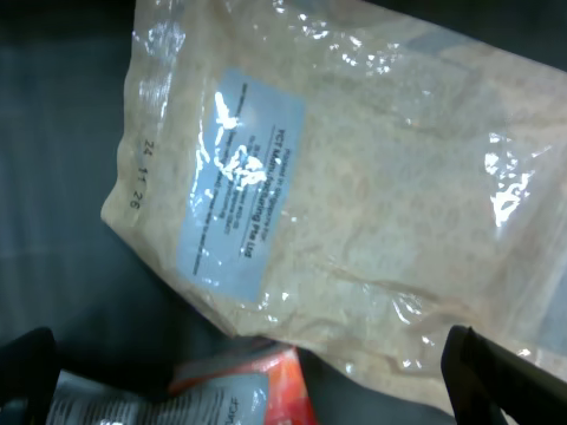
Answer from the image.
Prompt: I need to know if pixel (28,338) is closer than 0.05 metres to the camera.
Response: no

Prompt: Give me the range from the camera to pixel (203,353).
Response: 0.170 metres or so.

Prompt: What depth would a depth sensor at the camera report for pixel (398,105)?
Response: Depth: 0.176 metres.

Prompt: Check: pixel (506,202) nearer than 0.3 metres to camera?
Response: yes

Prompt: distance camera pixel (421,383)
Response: 0.181 metres, roughly.

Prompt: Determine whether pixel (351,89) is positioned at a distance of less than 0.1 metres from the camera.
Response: no

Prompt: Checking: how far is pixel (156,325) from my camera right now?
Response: Approximately 0.165 metres.

